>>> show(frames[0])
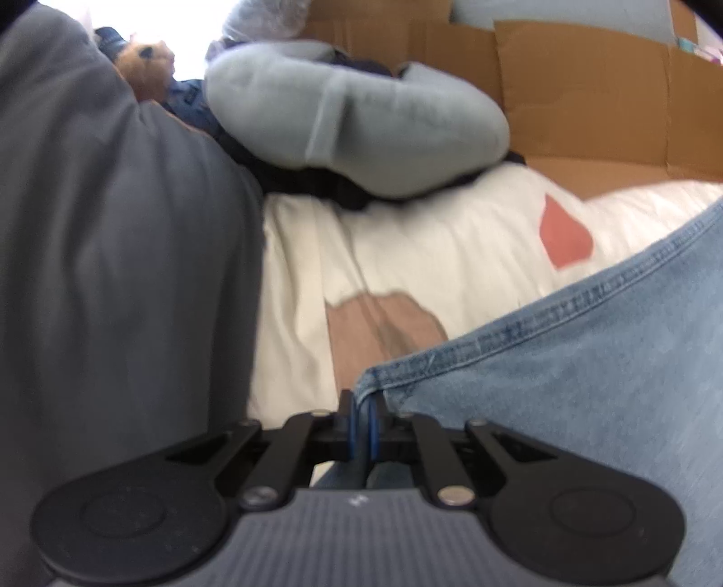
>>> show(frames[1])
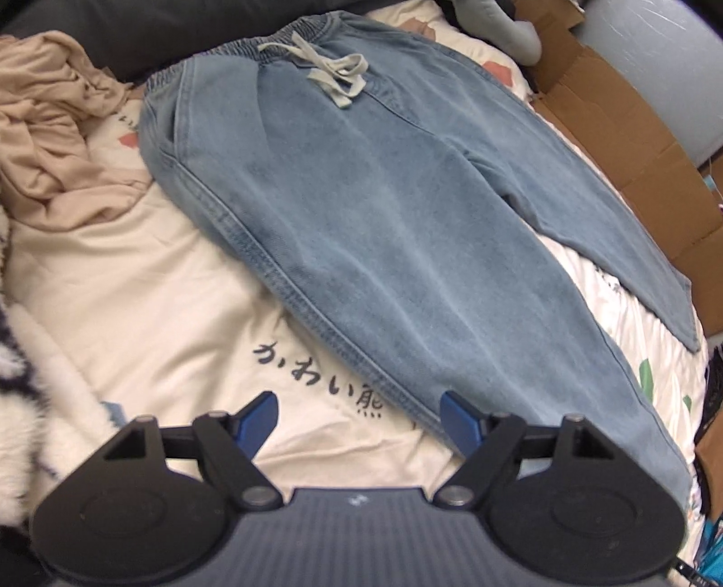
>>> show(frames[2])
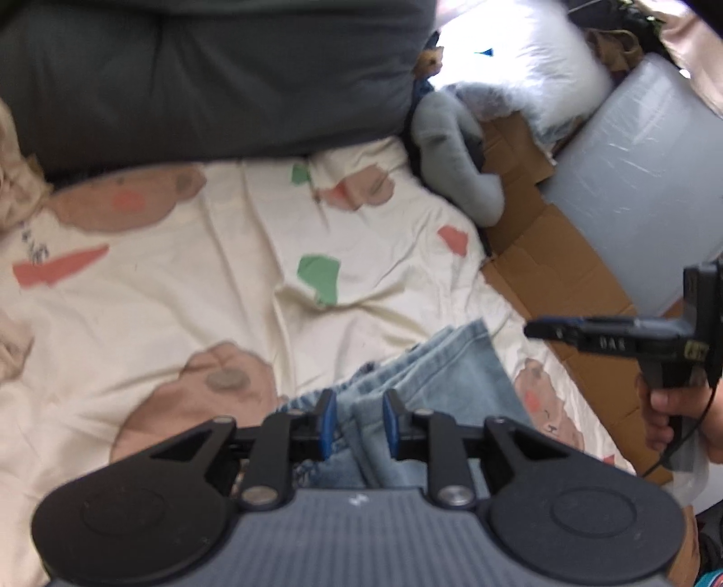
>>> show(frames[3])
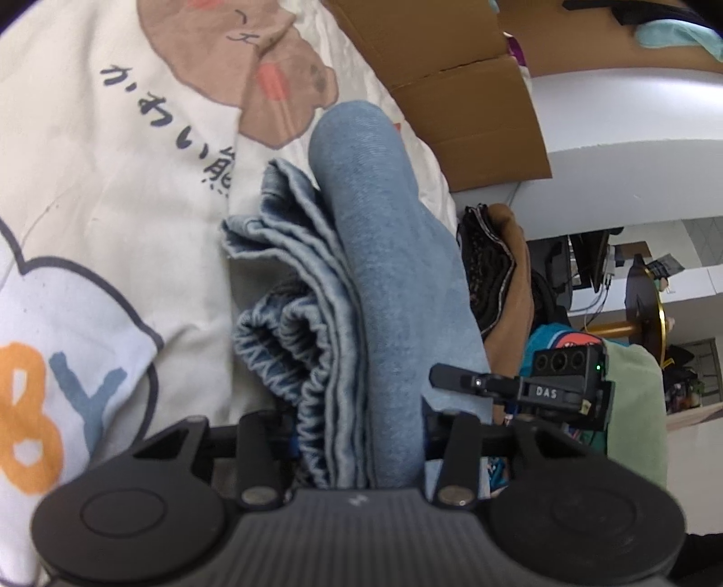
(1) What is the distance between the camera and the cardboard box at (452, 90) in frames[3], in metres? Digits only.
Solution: 0.411
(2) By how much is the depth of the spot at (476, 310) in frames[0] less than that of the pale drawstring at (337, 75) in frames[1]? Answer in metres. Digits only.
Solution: 0.116
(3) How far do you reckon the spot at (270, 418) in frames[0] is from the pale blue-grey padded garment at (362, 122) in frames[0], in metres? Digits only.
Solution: 0.185
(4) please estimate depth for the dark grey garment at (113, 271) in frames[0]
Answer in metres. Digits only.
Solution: 0.136
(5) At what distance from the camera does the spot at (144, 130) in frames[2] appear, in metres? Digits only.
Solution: 0.273
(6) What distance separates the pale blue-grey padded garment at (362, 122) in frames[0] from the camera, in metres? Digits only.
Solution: 0.179
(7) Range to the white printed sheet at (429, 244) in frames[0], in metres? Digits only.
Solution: 0.212
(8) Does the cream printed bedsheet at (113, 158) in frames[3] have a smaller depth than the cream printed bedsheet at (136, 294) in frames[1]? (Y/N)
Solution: Y
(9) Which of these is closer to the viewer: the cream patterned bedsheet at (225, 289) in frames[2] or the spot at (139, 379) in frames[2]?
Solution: spot at (139, 379) in frames[2]
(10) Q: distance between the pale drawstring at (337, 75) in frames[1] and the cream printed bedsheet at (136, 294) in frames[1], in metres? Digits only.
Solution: 0.304
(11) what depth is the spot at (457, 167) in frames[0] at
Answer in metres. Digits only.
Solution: 0.222
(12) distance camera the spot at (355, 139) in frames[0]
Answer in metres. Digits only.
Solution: 0.187
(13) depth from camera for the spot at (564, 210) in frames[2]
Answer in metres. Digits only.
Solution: 0.642
